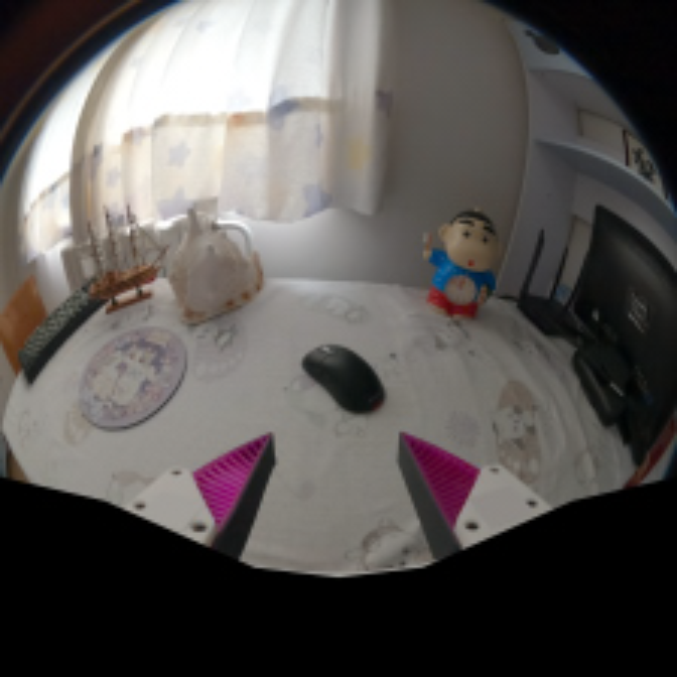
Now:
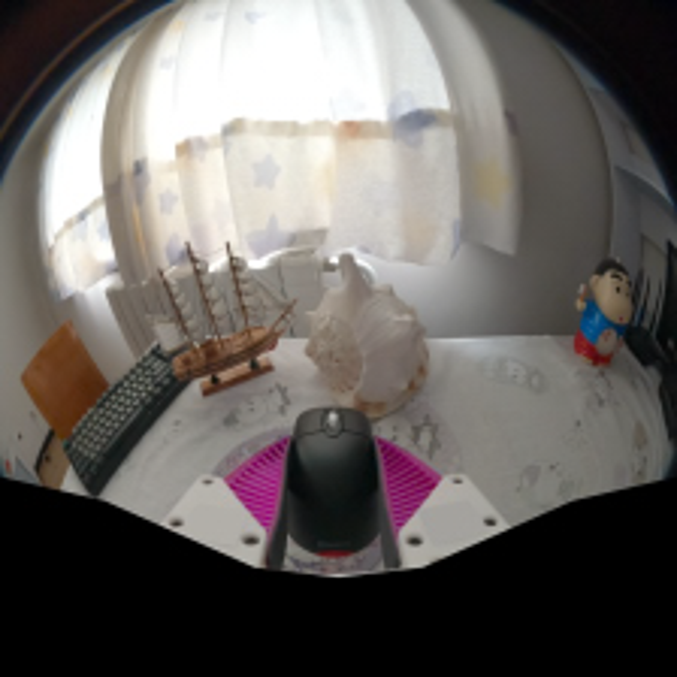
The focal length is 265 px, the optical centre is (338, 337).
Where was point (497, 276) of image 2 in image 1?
[367, 239]
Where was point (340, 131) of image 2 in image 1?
[229, 121]
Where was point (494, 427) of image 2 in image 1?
[286, 339]
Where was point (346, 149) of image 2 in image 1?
[230, 135]
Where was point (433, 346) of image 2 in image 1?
[271, 282]
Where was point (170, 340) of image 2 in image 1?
[89, 270]
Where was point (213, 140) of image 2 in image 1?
[149, 129]
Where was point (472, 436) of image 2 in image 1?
[263, 342]
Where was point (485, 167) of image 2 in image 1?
[353, 141]
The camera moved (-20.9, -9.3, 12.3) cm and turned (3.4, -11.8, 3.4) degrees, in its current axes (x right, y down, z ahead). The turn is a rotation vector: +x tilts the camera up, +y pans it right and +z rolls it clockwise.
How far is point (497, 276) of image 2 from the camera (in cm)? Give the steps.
Match in image 1: (367, 239)
Lens distortion: too large to triangulate
Depth ≈ 61.7 cm
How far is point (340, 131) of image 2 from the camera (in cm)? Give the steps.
Match in image 1: (229, 121)
Lens distortion: too large to triangulate
Depth ≈ 40.2 cm
